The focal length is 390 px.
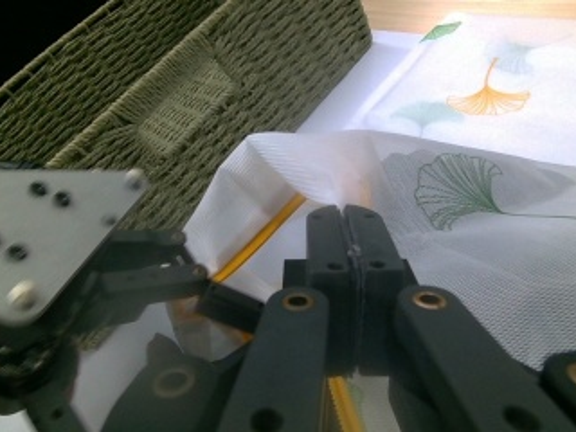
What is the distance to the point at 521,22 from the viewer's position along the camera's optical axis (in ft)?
0.995

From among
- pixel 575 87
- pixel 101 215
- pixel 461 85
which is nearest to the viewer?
pixel 101 215

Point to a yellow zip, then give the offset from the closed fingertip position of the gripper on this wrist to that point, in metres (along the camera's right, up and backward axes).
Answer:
(263,236), offset (-0.026, -0.003, -0.073)

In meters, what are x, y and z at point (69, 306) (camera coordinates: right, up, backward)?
(-0.081, -0.034, -0.149)

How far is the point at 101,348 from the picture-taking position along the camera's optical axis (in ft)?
1.013

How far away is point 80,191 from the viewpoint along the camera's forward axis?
12.3 centimetres

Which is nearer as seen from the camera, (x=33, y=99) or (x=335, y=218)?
(x=335, y=218)

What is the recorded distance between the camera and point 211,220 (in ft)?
0.614

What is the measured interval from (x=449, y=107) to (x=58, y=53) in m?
0.407

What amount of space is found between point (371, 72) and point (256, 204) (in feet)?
0.773

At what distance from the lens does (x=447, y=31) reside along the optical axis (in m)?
0.334

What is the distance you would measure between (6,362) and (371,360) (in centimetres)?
12.3

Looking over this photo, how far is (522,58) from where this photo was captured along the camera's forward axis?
281 millimetres

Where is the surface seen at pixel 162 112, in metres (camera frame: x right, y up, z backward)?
(-0.088, 0.073, -0.280)

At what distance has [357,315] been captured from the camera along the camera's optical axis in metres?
0.083

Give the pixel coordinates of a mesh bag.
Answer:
(510, 261)

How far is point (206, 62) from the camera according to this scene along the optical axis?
0.285 meters

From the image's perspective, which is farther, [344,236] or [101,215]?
[101,215]

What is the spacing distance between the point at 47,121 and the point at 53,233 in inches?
16.04
